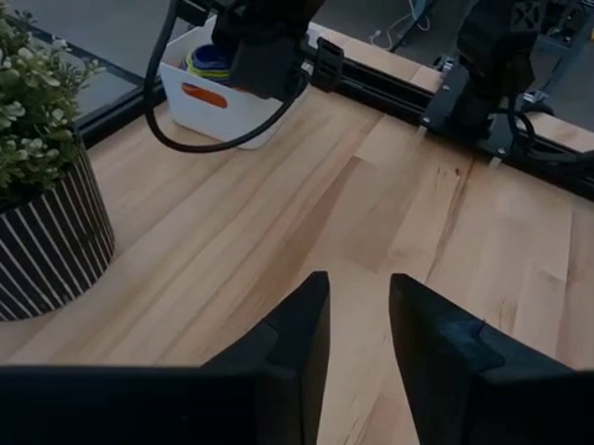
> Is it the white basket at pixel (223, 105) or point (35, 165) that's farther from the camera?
The white basket at pixel (223, 105)
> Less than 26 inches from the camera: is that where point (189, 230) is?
Yes
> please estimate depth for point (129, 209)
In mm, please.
About 411 millimetres
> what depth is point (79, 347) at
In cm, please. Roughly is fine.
About 31 centimetres
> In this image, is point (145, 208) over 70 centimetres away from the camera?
No
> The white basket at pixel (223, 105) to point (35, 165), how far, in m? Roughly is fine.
About 0.24 metres
